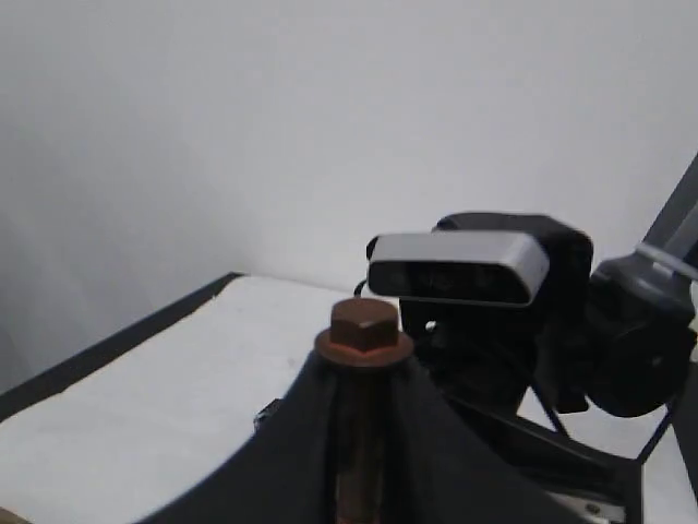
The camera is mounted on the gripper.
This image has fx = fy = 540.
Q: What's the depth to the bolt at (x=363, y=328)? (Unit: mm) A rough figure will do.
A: 101
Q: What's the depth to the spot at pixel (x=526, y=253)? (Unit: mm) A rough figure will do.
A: 205
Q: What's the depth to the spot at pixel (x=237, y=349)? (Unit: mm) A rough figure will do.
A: 644
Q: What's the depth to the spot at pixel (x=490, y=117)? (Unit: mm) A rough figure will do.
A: 657
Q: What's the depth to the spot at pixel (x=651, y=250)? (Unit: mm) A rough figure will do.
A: 303
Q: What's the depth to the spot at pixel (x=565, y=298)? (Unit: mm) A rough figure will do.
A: 269
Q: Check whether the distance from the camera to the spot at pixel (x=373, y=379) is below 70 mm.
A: No
